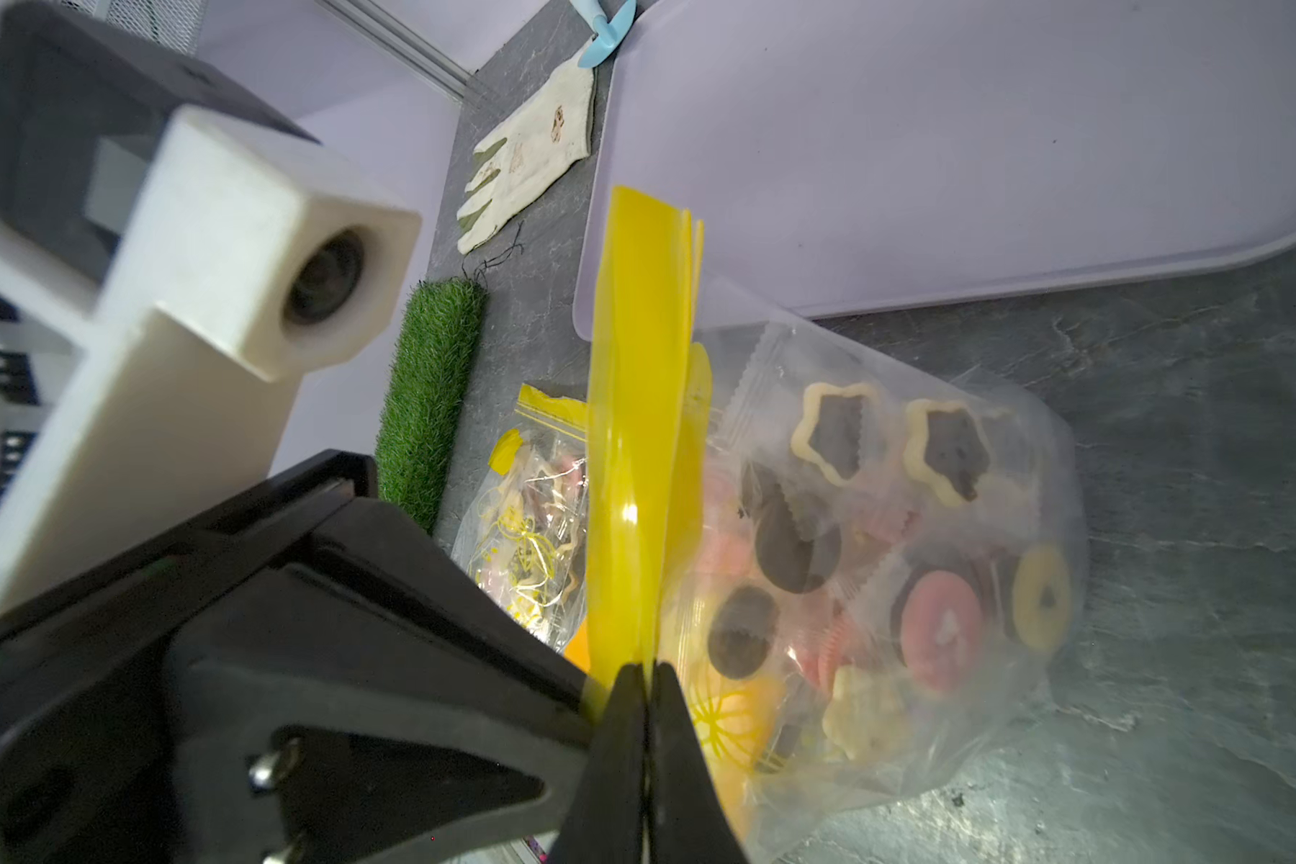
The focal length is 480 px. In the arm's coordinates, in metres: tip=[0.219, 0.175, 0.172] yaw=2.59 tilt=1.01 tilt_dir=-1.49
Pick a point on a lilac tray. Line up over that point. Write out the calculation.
Lilac tray: at (903, 151)
Spot straight below the gripper: (902, 632)
Offset right in the image ≈ 0.032 m
Offset up in the image ≈ 0.212 m
Image right, in the arm's axes = (cos(yaw), sin(yaw)) = (cos(2.59), sin(2.59)) = (-0.852, 0.524)
Image up, in the arm's axes = (-sin(yaw), cos(yaw)) = (-0.524, -0.852)
Move = offset right · image right + offset up · image up = 0.032 · (-0.852, 0.524) + 0.212 · (-0.524, -0.852) = (-0.138, -0.164) m
New position = tip + move = (0.219, 0.175) + (-0.138, -0.164) = (0.081, 0.011) m
Length of the move = √((-0.138)² + (-0.164)²) = 0.214 m
Lined up before moving (within 0.02 m)? 0.214 ≥ 0.02, so no
